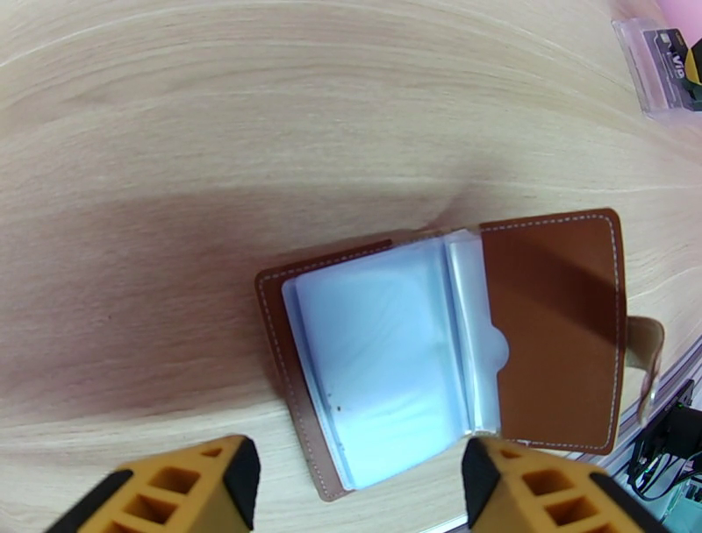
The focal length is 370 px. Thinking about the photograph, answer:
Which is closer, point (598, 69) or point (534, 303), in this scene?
point (534, 303)

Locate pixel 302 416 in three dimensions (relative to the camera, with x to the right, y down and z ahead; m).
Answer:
(-0.021, 0.056, 0.136)

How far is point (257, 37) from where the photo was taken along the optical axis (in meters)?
0.13

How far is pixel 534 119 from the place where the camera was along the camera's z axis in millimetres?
178

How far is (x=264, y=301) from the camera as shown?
12.8 centimetres

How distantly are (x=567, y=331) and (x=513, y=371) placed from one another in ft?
0.11

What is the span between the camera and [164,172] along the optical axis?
0.393 feet

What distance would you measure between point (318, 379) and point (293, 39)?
0.457 ft

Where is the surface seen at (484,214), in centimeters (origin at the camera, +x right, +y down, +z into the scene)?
(6.1, -2.8, 16.7)

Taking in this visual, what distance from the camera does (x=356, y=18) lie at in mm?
140

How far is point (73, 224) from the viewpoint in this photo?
10.7 cm

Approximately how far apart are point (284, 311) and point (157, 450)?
3.26 inches

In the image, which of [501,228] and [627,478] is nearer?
[501,228]

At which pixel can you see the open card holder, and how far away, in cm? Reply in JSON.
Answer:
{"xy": [544, 333], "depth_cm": 12.8}

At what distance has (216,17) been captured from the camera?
0.391ft

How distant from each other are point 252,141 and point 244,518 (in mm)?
127

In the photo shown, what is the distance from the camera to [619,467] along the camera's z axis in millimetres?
252
